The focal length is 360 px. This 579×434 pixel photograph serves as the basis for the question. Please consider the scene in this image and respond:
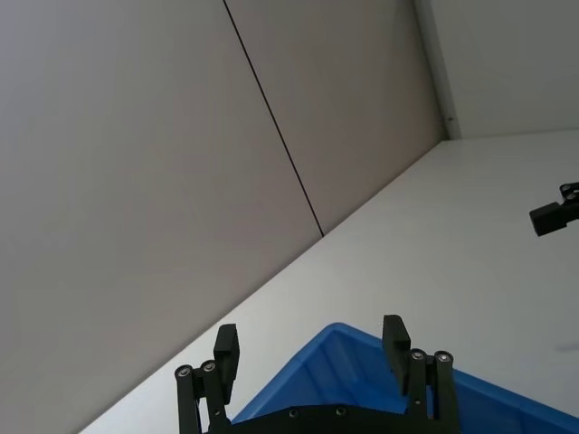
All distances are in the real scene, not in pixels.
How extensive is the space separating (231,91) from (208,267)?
10.45 inches

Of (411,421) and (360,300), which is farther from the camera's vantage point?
(360,300)

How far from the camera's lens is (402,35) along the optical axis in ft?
2.498

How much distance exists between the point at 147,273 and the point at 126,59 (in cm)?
27.9

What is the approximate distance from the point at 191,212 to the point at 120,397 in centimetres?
26.1

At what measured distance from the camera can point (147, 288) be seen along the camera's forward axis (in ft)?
1.570

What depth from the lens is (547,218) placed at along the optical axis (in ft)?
0.820

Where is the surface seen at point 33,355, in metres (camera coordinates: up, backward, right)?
(-0.165, -0.404, -0.294)

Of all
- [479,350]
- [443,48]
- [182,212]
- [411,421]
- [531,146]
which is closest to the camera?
[411,421]

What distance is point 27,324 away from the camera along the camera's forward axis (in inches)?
15.72

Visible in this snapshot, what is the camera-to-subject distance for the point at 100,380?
0.448m

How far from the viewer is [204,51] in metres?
0.509

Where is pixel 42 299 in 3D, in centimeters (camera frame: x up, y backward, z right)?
(-10.2, -40.7, -28.7)

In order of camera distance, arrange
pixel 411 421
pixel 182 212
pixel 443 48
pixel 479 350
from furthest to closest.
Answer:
pixel 443 48 → pixel 182 212 → pixel 479 350 → pixel 411 421

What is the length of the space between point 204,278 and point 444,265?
1.092ft

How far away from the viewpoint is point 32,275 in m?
0.400

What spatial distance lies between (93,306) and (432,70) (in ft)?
2.629

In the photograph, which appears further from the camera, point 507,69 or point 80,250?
point 507,69

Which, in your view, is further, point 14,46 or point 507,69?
point 507,69

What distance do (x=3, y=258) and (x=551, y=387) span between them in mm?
534

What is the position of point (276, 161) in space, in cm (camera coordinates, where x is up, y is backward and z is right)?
(8.3, -59.3, -2.4)

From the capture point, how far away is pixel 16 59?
0.384m

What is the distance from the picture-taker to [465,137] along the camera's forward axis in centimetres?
81.7
